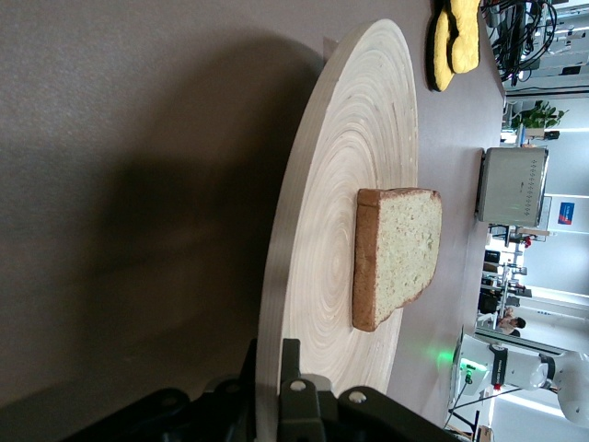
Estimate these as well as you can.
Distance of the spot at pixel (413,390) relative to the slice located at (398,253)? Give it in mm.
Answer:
roughly 474 millimetres
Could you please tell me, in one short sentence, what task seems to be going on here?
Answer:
The gripper seems to be holding or moving a round wooden board with food on it.
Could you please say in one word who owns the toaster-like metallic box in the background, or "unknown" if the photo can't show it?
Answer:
Unknown
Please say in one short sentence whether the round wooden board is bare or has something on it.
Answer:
The board has a single piece of food on it.
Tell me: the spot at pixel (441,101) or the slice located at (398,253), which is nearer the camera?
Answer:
The closer one is the slice located at (398,253).
